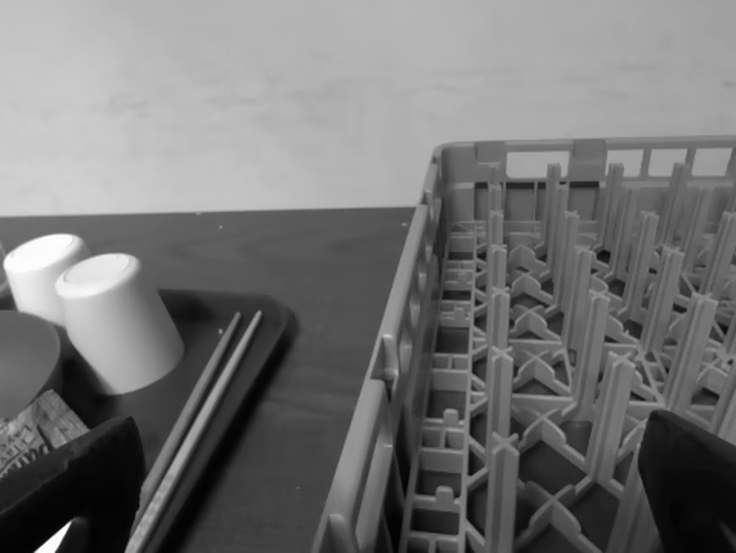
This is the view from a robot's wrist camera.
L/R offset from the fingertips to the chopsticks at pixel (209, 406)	Left: 4.7 in
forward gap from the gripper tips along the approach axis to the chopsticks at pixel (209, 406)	7.5 in
